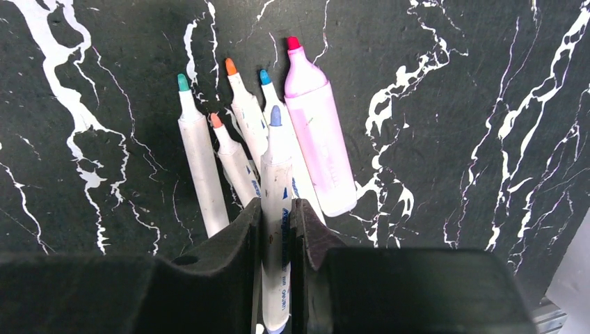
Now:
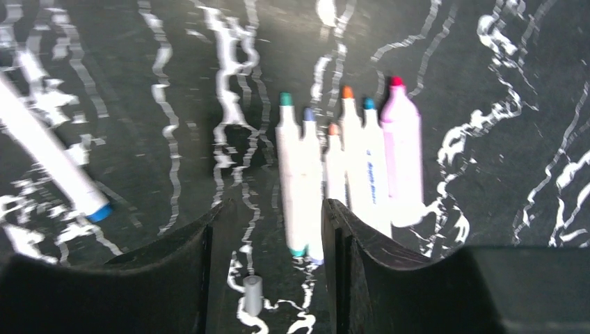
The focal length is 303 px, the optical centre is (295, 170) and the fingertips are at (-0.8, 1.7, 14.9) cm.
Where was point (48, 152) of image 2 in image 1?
out of view
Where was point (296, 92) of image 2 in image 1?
[165, 76]
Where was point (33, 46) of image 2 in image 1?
out of view
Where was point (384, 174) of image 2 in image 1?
[301, 160]
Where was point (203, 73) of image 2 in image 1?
[15, 67]
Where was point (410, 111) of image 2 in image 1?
[317, 79]
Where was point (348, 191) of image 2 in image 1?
[260, 187]
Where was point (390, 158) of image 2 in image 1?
[305, 140]
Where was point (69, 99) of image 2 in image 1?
out of view
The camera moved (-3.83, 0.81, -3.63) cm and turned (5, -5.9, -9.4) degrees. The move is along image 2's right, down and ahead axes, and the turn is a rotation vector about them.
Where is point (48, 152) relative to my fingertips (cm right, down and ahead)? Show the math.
Same point in image 1: out of view, so can't triangulate
Depth ≈ 17.1 cm
Right of the camera ≈ -14.1 cm
Down from the camera ≈ -1.0 cm
Offset = (right, down, depth) - fingertips = (-14.1, -1.0, 17.1) - (-0.8, 1.7, 14.9) = (-13.3, -2.7, 2.2) cm
Would the fingertips close on that exact spot? no
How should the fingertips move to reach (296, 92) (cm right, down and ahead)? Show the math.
Same point in image 1: (165, 76)
Lens distortion: small
Corrected for the turn = (165, 76) rotated by (-5, 5.9, 9.4) degrees = (217, 91)
Shift in x = 217 - 296 = -79 px
Pixels from centre = 217 - 295 = -78 px
Depth = (focal length × move right - pixels from centre × move ahead) / shift = (303 × (-3.83) - (-78) × (-3.63)) / (-79) = (-1160.49 - 283.14) / (-79) = -1443.63 / (-79) = 18.3 cm
Right of the camera = (x - centre x) × depth / focal length = (296 - 295) × 18.3 / 303 = 0.1 cm
Down from the camera = (y - centre y) × depth / focal length = (92 - 170) × 18.3 / 303 = -4.7 cm
Offset = (right, down, depth) - fingertips = (0.1, -4.7, 18.3) - (-0.8, 1.7, 14.9) = (0.9, -6.4, 3.4) cm
Would the fingertips close on that exact spot? no
